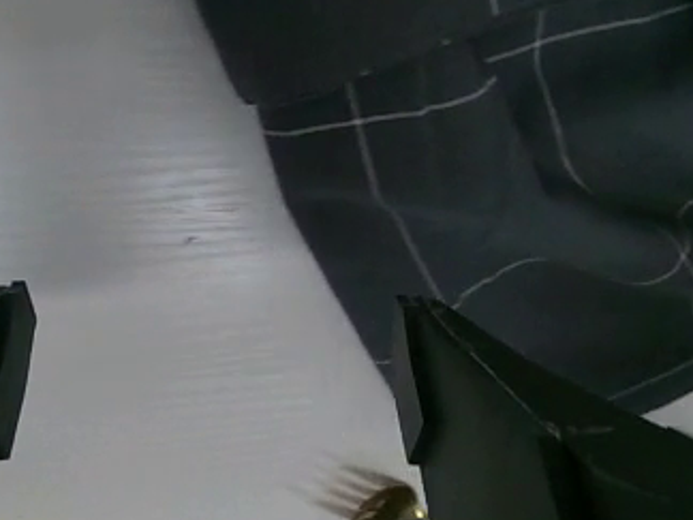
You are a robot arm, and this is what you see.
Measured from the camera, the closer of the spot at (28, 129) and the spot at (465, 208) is the spot at (28, 129).
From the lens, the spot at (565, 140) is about 266 millimetres away.
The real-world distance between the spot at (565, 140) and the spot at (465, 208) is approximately 46 millimetres.
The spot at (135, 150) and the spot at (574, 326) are 188 millimetres apart.
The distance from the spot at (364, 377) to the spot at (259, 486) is 54 millimetres.
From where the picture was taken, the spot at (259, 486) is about 297 millimetres away.
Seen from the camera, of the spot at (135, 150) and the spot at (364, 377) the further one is the spot at (364, 377).
